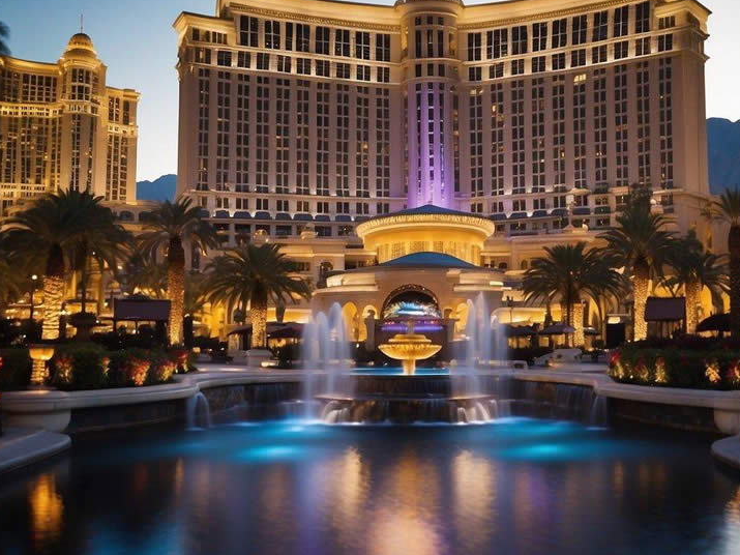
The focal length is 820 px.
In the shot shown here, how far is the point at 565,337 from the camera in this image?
5341 centimetres

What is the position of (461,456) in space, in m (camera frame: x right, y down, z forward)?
(2.13, 4.16, 19.21)

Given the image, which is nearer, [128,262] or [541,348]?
[541,348]

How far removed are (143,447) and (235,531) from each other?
364 inches

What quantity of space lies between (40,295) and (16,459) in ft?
206

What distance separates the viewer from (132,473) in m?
16.9

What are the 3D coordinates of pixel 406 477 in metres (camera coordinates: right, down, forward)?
(0.72, 3.96, 16.37)

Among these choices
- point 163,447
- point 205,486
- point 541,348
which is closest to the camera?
point 205,486

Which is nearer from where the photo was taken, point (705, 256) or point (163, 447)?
point (163, 447)

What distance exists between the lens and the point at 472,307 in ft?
189

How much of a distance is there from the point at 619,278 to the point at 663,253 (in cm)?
863

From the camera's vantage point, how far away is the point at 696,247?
64148 mm

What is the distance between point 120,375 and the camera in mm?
25672

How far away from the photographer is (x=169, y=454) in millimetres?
19705

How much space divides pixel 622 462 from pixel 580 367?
25.4 metres

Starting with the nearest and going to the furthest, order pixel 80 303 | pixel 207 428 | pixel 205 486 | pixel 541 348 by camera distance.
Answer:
pixel 205 486
pixel 207 428
pixel 541 348
pixel 80 303

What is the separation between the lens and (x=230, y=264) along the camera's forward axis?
2034 inches

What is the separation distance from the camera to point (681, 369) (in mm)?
24616

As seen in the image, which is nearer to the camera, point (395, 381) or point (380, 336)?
point (395, 381)

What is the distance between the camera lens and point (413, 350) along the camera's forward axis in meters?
34.8

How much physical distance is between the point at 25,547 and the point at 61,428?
11.0 metres

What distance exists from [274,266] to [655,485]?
35.9 m

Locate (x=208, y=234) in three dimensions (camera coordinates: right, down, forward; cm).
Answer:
(-888, -238, 4571)
